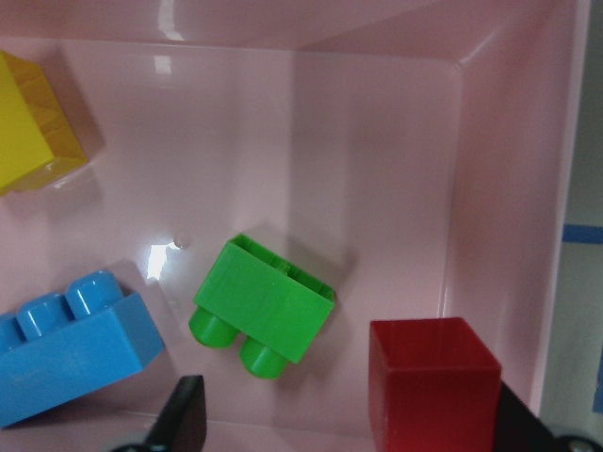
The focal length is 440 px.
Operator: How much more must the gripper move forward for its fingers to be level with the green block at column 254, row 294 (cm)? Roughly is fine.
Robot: 7 cm along the approach axis.
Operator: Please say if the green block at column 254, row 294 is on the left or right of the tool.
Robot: Left.
